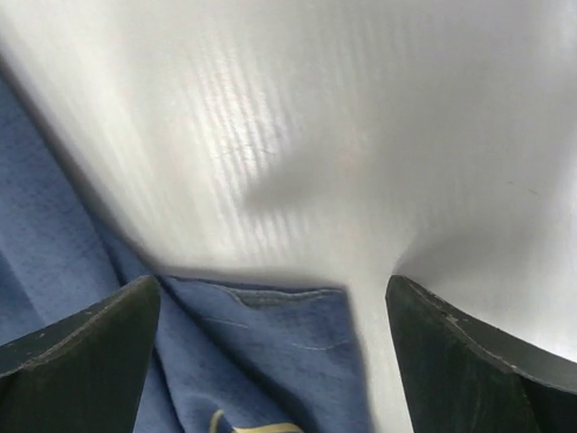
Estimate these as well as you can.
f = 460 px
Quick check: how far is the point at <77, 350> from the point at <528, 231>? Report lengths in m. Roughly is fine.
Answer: 0.11 metres
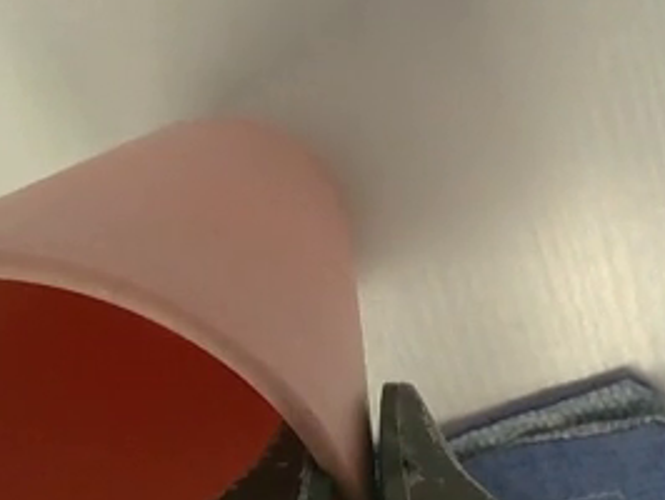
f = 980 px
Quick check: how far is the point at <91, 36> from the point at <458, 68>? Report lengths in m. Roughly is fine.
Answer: 0.10 metres
